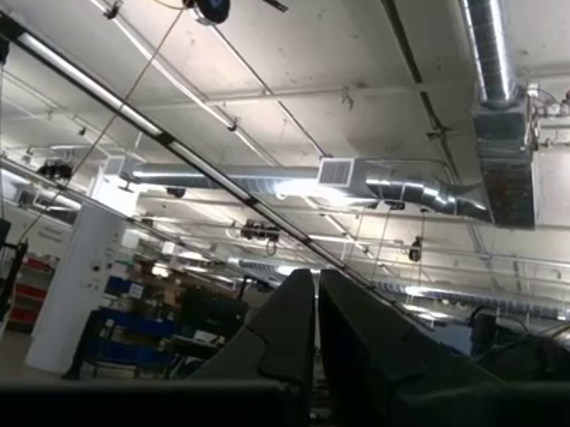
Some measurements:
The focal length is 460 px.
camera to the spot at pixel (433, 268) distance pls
roughly 540 centimeters
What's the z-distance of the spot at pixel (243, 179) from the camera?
roughly 400 centimeters
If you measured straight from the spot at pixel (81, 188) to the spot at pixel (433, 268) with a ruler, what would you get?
roughly 419 centimeters
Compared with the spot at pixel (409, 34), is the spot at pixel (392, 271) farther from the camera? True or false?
true
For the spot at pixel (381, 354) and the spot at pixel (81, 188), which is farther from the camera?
the spot at pixel (81, 188)
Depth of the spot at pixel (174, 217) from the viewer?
roughly 547 centimeters
